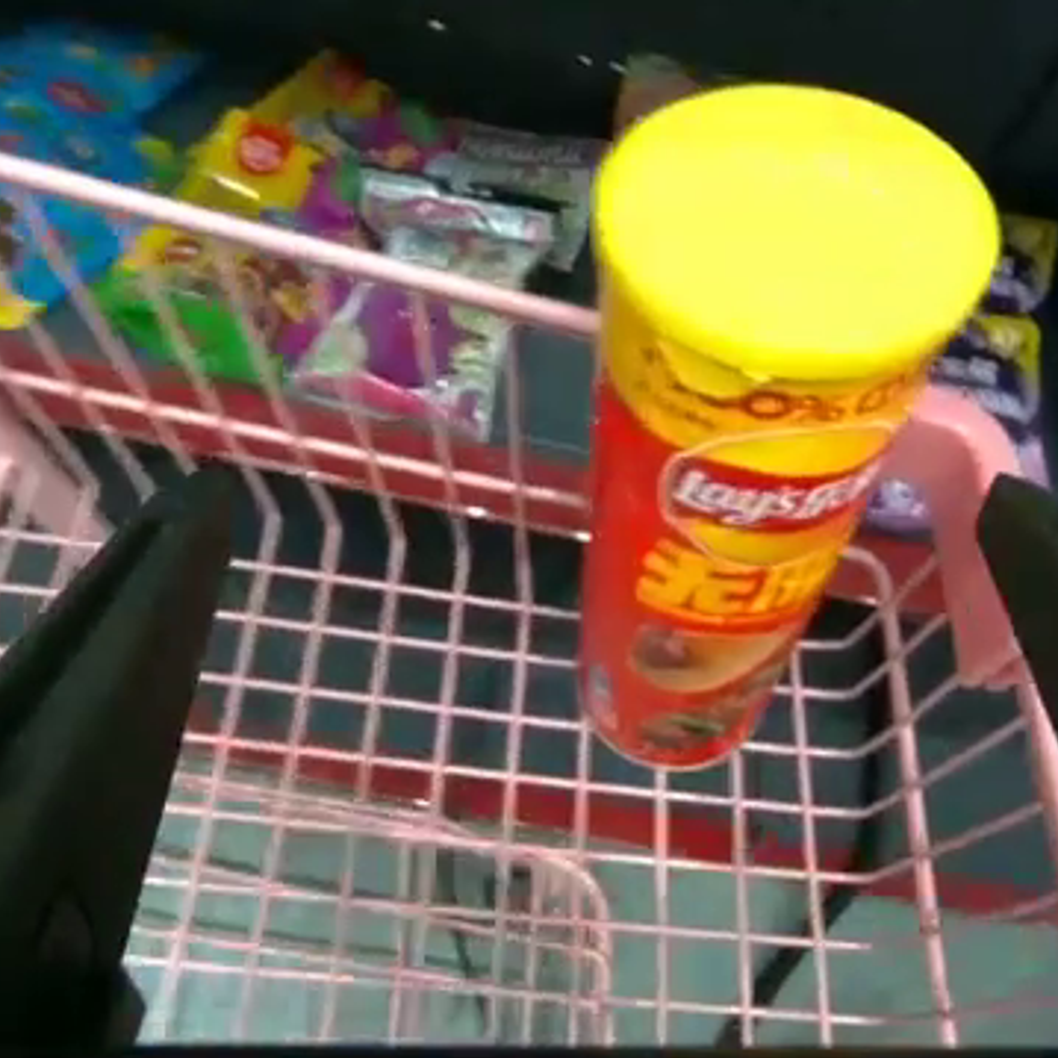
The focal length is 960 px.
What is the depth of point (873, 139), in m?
0.17
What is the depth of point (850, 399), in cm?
16.0
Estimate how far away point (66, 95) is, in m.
0.56
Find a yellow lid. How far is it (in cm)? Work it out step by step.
Pixel: (794, 210)
Endpoints: (596, 232), (997, 232)
Size in the image = 997 - 596 = 401 px
Physical size ≈ 6.7 cm
Depth = focal length * physical size / size in the image = 960 * 6.7 / 401 = 16.0 cm
